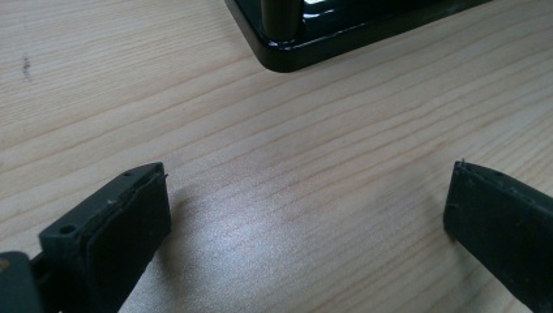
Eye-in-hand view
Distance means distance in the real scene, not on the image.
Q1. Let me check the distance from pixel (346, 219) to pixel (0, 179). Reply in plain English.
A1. Around 126 millimetres, point to point.

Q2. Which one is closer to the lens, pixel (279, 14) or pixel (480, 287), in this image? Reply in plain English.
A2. It looks like pixel (480, 287) is nearer.

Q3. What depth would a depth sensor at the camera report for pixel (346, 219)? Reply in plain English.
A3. That's 96 millimetres.

